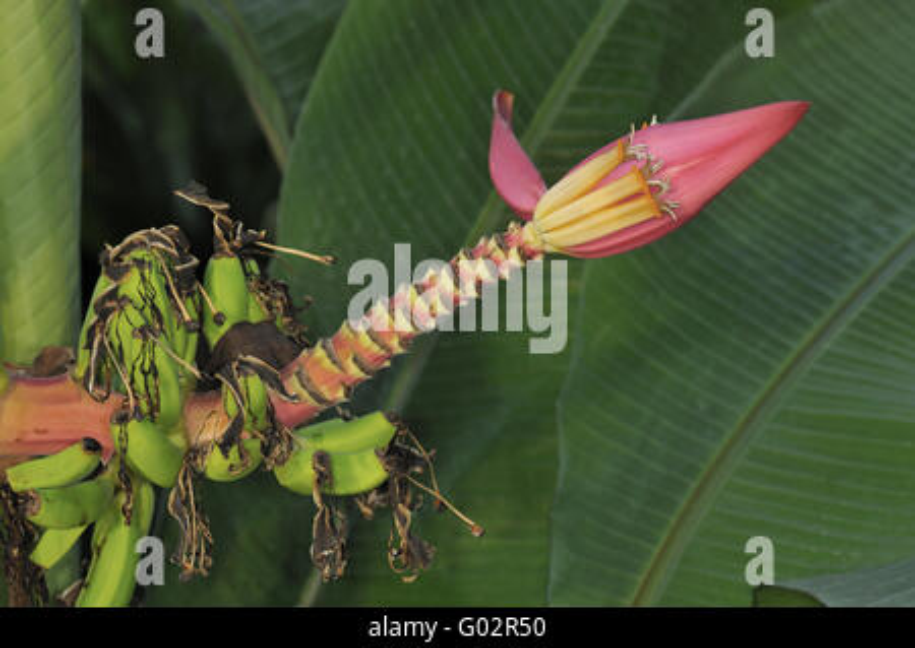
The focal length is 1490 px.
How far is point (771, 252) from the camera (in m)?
0.927
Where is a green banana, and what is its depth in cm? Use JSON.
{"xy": [116, 551], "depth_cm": 77.6}
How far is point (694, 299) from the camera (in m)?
0.936
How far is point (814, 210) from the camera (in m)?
0.927
